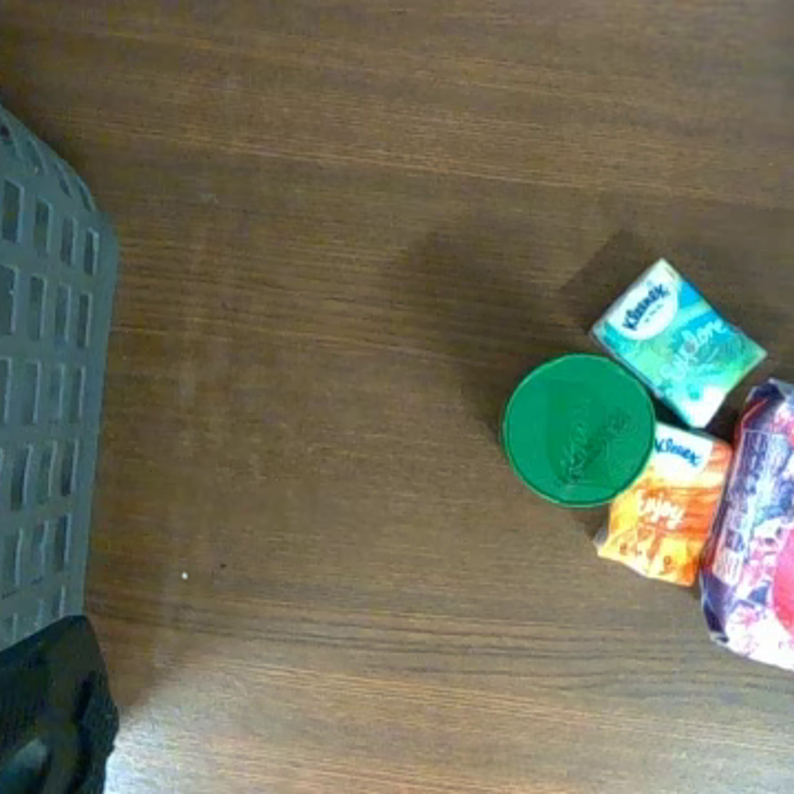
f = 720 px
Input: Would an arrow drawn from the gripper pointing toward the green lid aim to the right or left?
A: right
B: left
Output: A
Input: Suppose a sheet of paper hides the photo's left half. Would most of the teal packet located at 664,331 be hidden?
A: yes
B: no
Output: B
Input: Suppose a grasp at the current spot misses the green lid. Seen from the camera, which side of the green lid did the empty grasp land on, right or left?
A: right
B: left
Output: B
